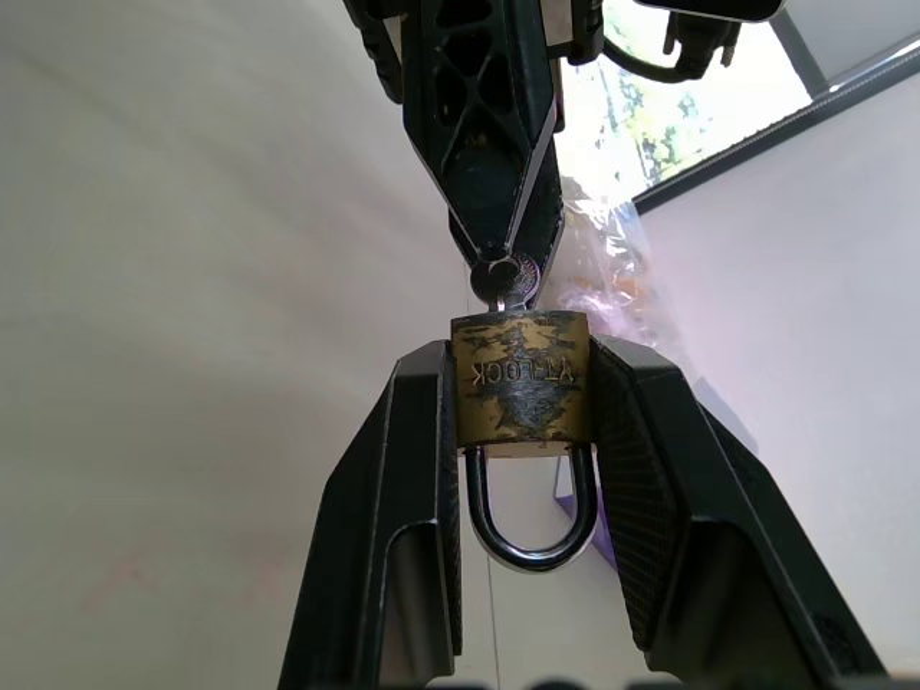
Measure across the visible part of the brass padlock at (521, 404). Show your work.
Actual size ≈ 2.4 cm
Endpoints: (520, 311), (522, 456)
Apparent size = sqrt((522 - 520)^2 + (456 - 311)^2) = 145 px
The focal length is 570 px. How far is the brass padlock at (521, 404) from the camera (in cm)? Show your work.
Distance from the camera = focal length * actual size / apparent size = 570 * 2.4 / 145 = 9.4 cm
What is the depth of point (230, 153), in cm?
26.3
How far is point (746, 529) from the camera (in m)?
0.058
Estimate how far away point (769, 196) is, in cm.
86.4
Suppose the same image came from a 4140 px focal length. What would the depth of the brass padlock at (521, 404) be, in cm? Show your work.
Distance from the camera = focal length * actual size / apparent size = 4140 * 2.4 / 145 = 68.5 cm
